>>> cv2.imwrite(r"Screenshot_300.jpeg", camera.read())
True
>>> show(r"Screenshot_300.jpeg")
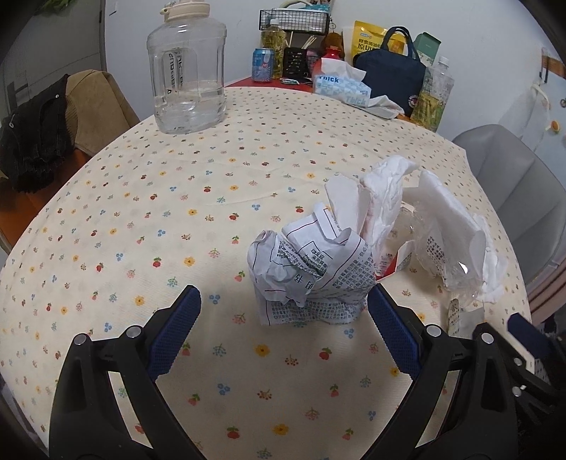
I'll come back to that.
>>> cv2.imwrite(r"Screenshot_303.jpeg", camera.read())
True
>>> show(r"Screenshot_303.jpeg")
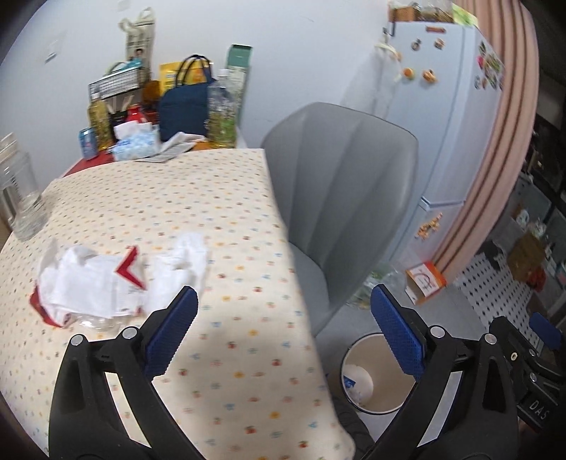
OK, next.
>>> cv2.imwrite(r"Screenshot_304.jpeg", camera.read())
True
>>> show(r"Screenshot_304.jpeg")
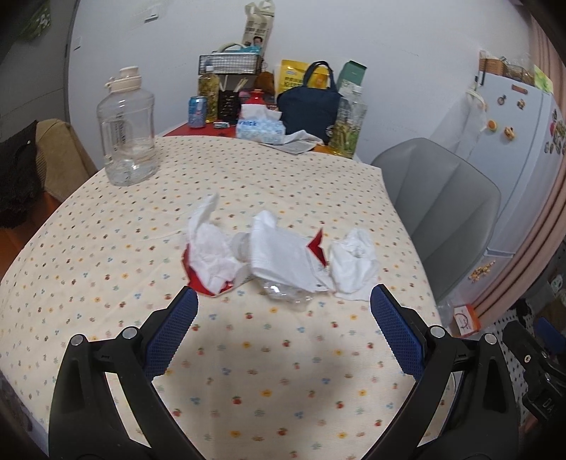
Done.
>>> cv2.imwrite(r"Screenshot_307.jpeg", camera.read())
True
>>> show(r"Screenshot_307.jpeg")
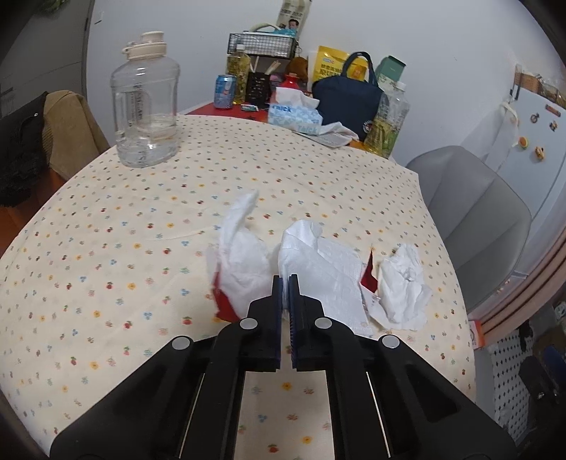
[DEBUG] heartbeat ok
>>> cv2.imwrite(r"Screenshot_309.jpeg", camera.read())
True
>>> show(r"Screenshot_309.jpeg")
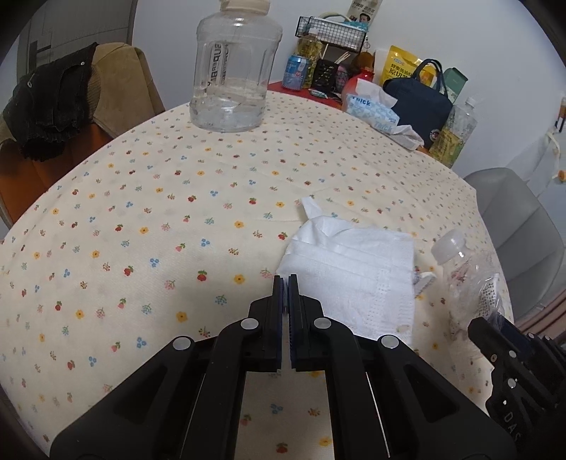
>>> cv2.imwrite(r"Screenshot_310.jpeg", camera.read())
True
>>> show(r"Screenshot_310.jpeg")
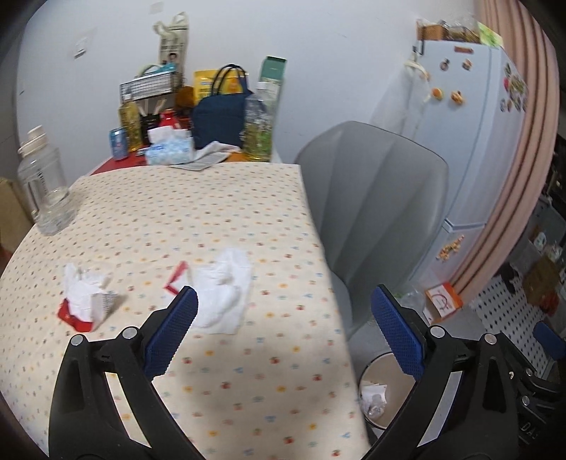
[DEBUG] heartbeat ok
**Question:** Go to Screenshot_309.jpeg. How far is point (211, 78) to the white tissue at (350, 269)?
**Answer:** 0.28 metres.

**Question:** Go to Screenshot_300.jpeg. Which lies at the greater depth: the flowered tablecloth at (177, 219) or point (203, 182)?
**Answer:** Point (203, 182).

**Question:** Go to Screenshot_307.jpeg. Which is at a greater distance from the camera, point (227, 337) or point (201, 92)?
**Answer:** Point (201, 92).

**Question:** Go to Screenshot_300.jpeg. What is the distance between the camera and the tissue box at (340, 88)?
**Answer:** 0.43 metres.

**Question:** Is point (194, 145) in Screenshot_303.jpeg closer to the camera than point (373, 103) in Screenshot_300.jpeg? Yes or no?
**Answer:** No.

